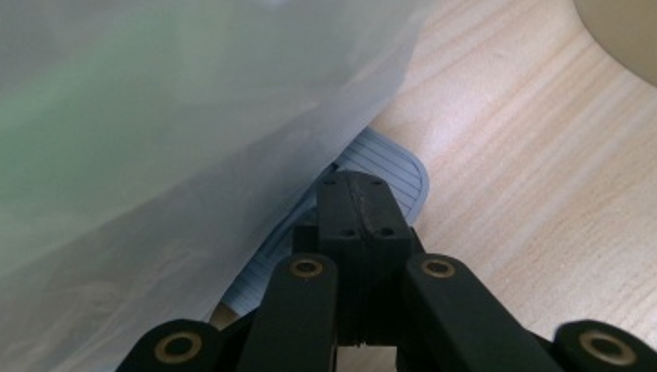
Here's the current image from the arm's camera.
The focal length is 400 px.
### how far away is the spot at column 610, row 92 from the camera in this shot
Use a full sentence.
The range from the camera to the spot at column 610, row 92 is 0.138 m.

### how far away is the spot at column 643, row 175 from the camera in this shot
Use a full sentence.
The range from the camera to the spot at column 643, row 175 is 0.122 m.

### how far away is the spot at column 508, row 210 from the camera in this shot
Use a full sentence.
The range from the camera to the spot at column 508, row 210 is 0.124 m.

